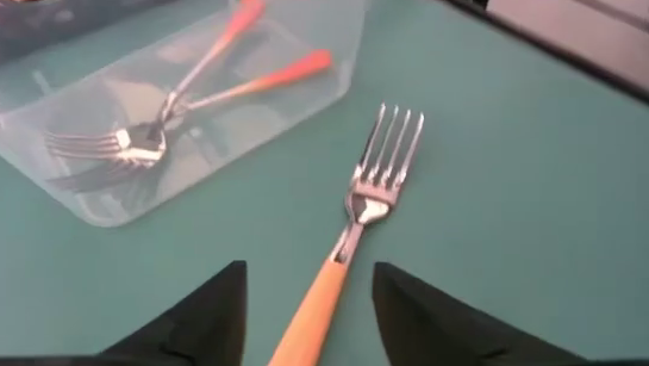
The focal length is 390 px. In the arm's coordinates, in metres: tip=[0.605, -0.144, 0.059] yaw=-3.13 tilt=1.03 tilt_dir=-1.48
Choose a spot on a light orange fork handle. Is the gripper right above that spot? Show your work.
Light orange fork handle: at (309, 335)
Spot straight below the gripper: (318, 333)
Offset right in the picture ≈ -0.004 m
Offset up in the picture ≈ -0.001 m
Picture right, in the arm's axes = (cos(yaw), sin(yaw)) = (cos(-3.13), sin(-3.13)) = (-1.000, -0.012)
Picture up, in the arm's axes = (-sin(yaw), cos(yaw)) = (0.012, -1.000)
Move = offset right × picture right + offset up × picture up = -0.004 × (-1.000, -0.012) + (-0.001) × (0.012, -1.000) = (0.004, 0.001) m
Goal = tip + move = (0.605, -0.144) + (0.004, 0.001) = (0.609, -0.143) m
Distance to move = √(0.004² + 0.001²) = 0.004 m
Lined up (within 0.02 m)? 0.004 < 0.02, so yes
